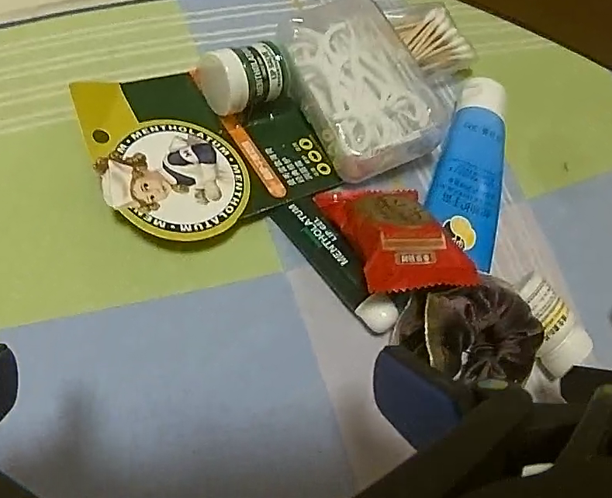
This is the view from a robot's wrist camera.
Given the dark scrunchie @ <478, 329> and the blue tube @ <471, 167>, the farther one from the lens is the blue tube.
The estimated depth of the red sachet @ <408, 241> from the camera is 23 cm.
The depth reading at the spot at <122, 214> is 23 cm.
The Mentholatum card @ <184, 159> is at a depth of 25 cm.
